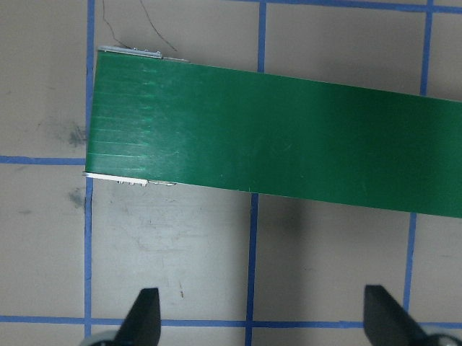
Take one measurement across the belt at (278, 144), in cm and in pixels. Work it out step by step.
Actual span ≈ 14.9 cm
Opposite edges: (272, 194), (287, 77)
Span in the image = sqrt((287 - 272)^2 + (194 - 77)^2) = 118 px
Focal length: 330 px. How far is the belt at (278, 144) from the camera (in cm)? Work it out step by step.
Distance = focal length * actual span / span in the image = 330 * 14.9 / 118 = 41.7 cm
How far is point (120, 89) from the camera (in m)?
0.41
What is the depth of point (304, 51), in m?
0.48
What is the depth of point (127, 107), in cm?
41.2
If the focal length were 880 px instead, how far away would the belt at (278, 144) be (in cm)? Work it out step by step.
Distance = focal length * actual span / span in the image = 880 * 14.9 / 118 = 111.1 cm
